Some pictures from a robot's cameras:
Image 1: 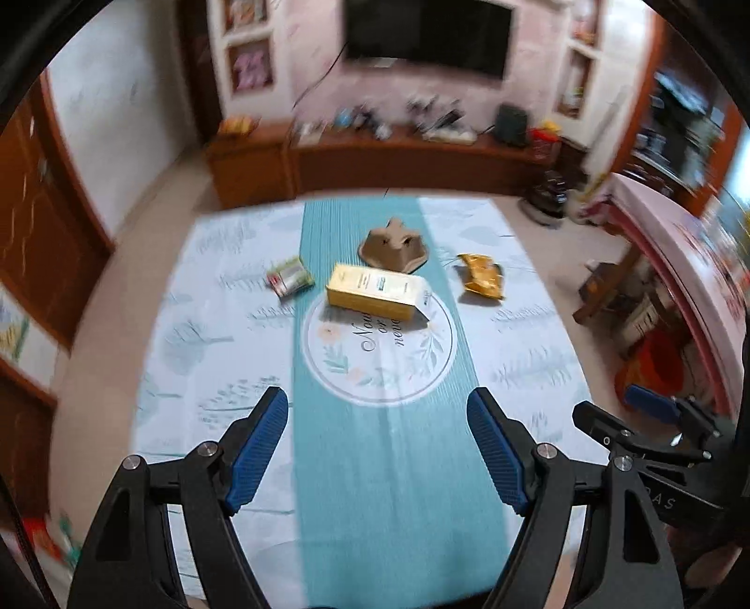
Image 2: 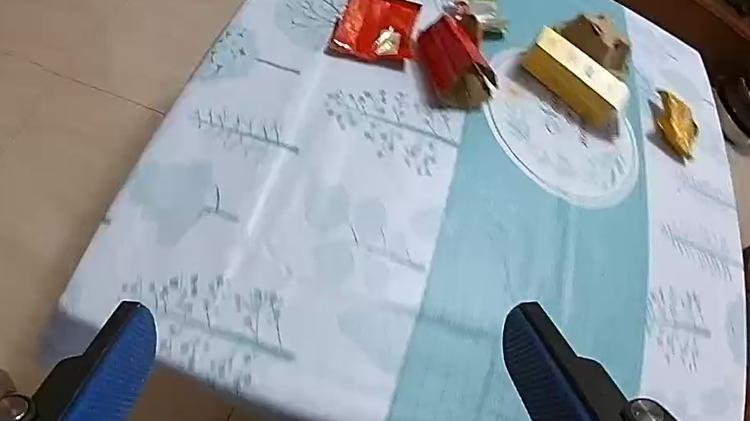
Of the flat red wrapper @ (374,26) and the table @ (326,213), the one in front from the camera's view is the table.
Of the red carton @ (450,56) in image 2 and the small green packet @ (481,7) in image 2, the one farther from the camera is the small green packet.
